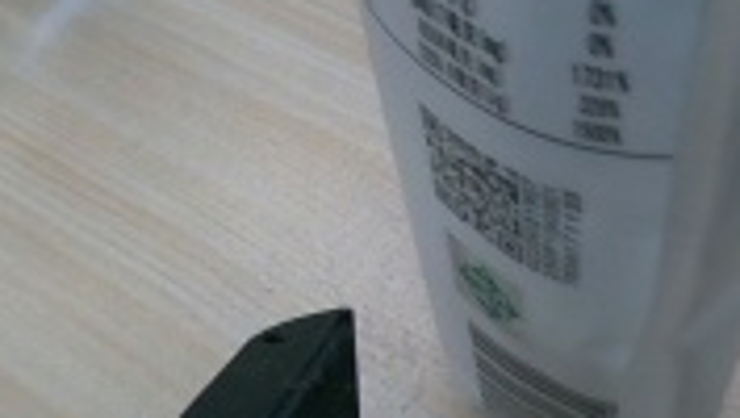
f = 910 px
Operator: Find the distance between the spot at pixel column 579, row 257 and the camera. [mm] Return JSON.
Robot: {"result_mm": 91}
Operator: Give me the depth of the spot at pixel column 198, row 114. [mm] Return JSON.
Robot: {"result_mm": 223}
Operator: How far does the camera sit from the spot at pixel column 52, row 399 (mm)? Return JSON.
Robot: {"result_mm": 178}
Operator: For this image, determine the depth of the spot at pixel column 64, row 223. [mm] Return JSON.
Robot: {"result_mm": 207}
Operator: Need to know if the spot at pixel column 432, row 169 is further from the camera than the spot at pixel column 206, row 131. Return JSON.
Robot: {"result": false}
Operator: Roughly how far is the spot at pixel column 579, row 257 from the spot at pixel column 52, row 399 in the actual scene (mm)? Return JSON.
Robot: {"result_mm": 121}
Operator: What depth would a depth sensor at the camera report for the spot at pixel column 278, row 106 (mm)? Return JSON.
Robot: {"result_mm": 221}
Operator: How far would I have to move to get from the spot at pixel column 64, row 223 to the spot at pixel column 432, row 169 in a straight line (mm)? Return JSON.
Robot: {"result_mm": 126}
